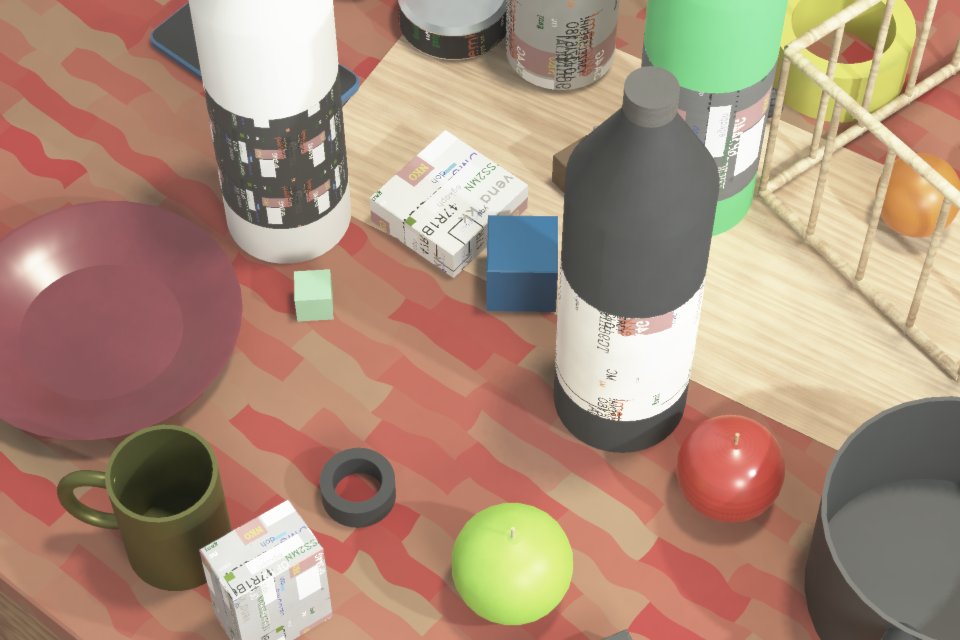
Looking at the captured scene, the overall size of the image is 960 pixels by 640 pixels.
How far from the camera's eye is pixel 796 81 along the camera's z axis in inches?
57.46

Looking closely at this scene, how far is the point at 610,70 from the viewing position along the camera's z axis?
4.932 feet

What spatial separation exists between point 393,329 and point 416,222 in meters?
0.08

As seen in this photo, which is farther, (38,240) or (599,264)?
(38,240)

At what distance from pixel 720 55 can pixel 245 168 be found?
1.040 feet

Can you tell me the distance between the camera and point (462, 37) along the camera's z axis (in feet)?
4.87

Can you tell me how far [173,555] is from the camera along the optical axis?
48.17 inches

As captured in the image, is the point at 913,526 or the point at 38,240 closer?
the point at 913,526

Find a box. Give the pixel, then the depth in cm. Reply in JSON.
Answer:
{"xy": [447, 202], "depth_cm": 139.8}

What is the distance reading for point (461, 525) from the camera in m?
1.29

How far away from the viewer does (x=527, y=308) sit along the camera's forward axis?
1.38 metres

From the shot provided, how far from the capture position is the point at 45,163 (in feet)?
4.77

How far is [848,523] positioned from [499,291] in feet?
0.91

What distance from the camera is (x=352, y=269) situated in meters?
1.40

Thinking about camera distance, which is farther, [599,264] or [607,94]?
[607,94]

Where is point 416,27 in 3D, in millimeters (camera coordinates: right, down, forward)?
(-47, -216, 1490)

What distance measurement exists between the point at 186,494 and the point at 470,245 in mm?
262

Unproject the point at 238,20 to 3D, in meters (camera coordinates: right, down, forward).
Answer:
(-0.144, -0.179, 1.208)
